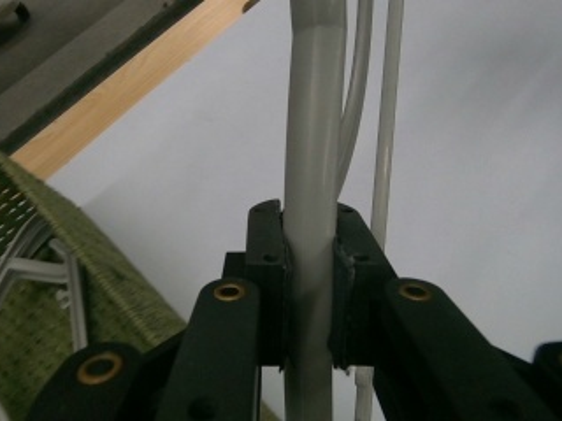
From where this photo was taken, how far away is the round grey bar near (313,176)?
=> 3 inches
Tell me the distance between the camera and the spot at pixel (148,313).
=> 10 inches
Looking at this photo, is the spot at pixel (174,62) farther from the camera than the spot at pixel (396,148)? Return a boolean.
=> true
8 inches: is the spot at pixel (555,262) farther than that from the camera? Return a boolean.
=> true
